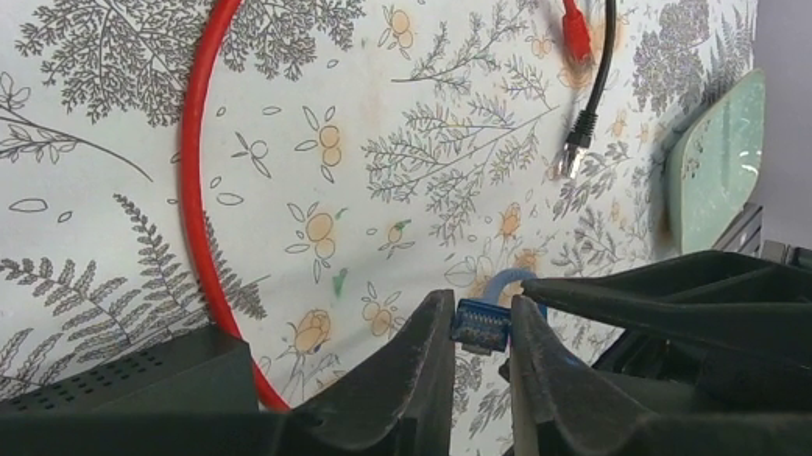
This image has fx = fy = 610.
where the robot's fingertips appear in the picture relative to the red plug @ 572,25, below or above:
below
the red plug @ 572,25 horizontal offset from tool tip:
49 millimeters right
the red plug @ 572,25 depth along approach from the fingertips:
229 millimeters
